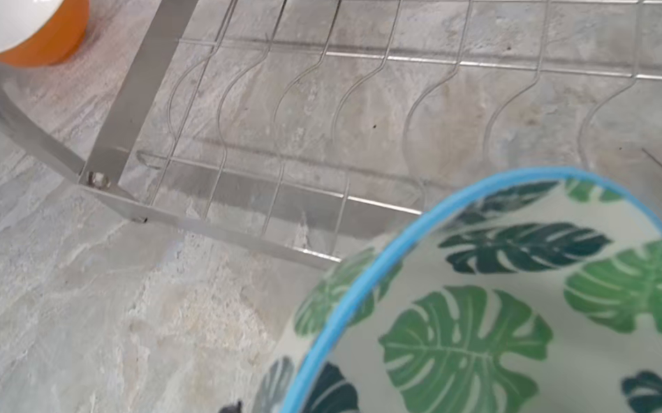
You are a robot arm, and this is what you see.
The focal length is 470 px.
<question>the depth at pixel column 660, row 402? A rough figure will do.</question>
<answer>The depth of pixel column 660, row 402 is 132 mm.</answer>
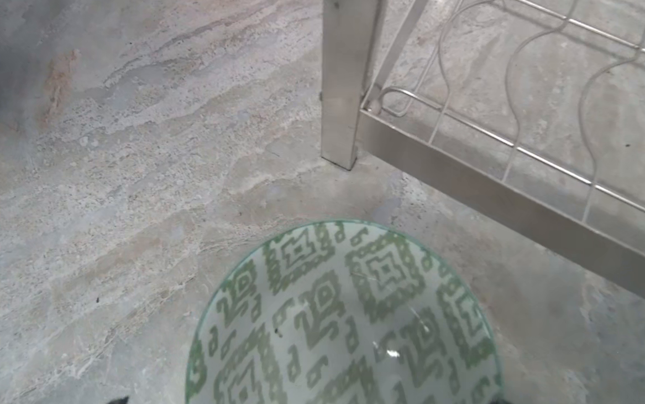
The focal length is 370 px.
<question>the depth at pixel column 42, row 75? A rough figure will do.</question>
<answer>The depth of pixel column 42, row 75 is 246 mm.</answer>
